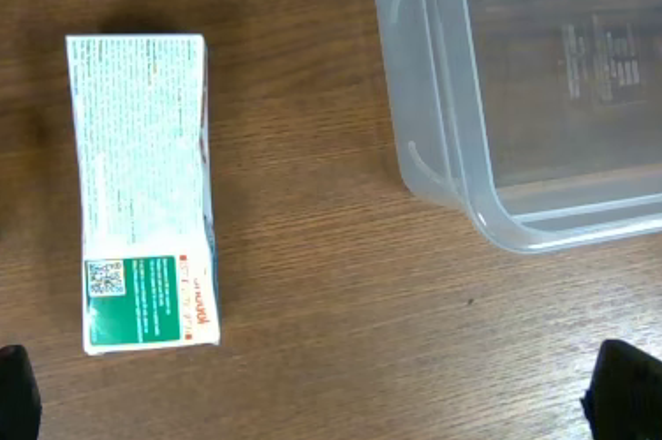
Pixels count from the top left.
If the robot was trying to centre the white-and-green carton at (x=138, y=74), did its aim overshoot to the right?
Yes

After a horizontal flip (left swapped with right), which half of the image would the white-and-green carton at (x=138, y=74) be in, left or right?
Right

